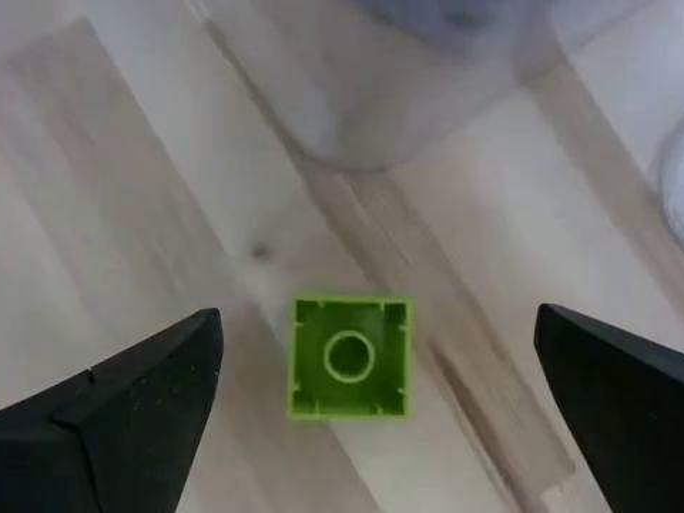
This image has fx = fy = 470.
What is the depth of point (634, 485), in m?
0.077
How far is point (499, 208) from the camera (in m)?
0.150
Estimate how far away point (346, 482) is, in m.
0.138
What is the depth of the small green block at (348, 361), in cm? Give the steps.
Physical span ≈ 3.1 cm
Edges: (347, 418), (351, 297)
Span in the image = √((351 − 347)² + (418 − 297)²) = 121 px
Depth = focal length × physical span / span in the image = 470 × 3.1 / 121 = 12.0 cm
